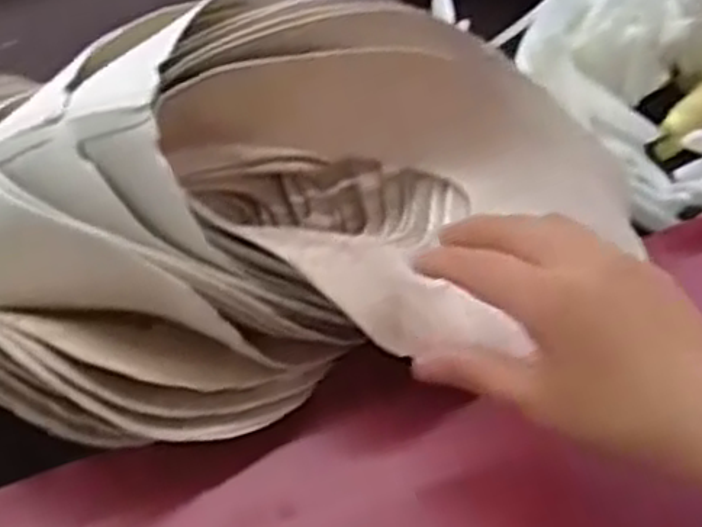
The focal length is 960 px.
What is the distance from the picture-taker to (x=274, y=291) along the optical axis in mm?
413

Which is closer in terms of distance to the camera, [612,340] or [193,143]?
[612,340]

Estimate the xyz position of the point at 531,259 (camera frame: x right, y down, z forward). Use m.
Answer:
(0.068, -0.001, 0.364)

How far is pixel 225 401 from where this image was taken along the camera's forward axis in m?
0.417

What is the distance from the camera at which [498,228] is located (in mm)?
402

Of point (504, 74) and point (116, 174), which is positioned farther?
point (504, 74)

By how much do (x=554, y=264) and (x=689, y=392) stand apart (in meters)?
0.066

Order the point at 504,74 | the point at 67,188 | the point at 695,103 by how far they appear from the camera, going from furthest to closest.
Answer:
the point at 695,103 > the point at 504,74 > the point at 67,188

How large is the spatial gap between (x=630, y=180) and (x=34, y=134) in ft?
1.005

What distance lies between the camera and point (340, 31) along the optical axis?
46.7 centimetres

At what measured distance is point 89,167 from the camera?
0.397 metres

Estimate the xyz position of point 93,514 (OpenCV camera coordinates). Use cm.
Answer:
(-11.4, 11.1, 41.1)

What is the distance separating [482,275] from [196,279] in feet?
0.396

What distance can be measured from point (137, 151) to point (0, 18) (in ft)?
1.237

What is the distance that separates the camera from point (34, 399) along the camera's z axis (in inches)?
15.26

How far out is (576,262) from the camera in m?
0.355

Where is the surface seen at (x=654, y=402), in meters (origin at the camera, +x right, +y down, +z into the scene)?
(0.106, 0.049, 0.332)

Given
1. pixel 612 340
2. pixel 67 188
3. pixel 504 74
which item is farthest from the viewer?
pixel 504 74

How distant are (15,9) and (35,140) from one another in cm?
35.6

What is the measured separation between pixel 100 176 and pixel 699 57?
1.170 feet

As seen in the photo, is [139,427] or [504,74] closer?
[139,427]

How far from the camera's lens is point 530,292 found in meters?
0.354

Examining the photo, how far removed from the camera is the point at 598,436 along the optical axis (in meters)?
0.346
